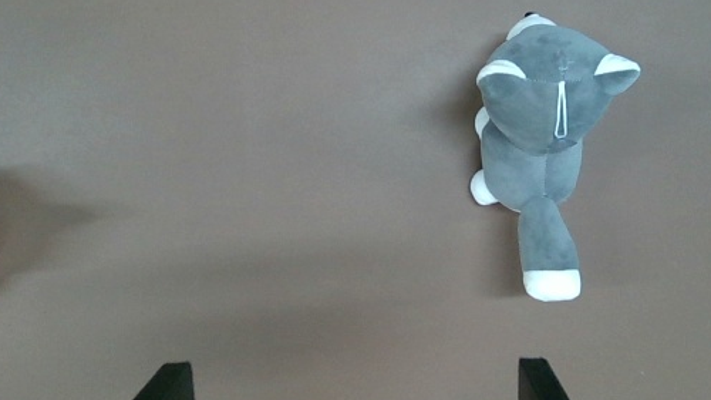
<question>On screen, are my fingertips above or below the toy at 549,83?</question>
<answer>The fingertips appear below the toy at 549,83 in the image.</answer>
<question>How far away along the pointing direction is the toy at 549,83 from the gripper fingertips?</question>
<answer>31.3 centimeters forward.</answer>
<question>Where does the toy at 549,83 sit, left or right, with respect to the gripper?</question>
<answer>Right, judging by the image.</answer>
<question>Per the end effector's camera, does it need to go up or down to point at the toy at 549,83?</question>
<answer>Looks like up.</answer>
